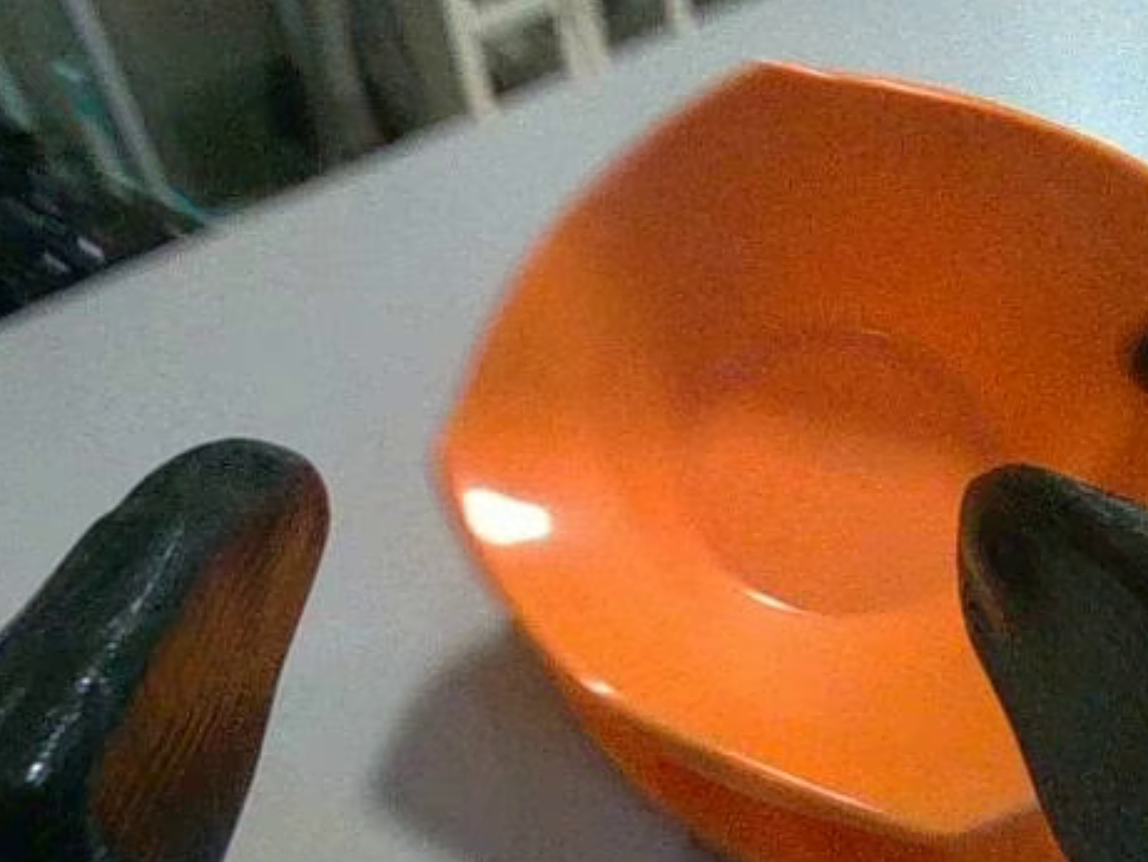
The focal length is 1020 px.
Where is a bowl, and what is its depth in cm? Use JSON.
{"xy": [618, 462], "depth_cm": 27.4}
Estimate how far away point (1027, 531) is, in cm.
8.9
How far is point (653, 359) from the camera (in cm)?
28.1
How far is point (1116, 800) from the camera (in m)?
0.077
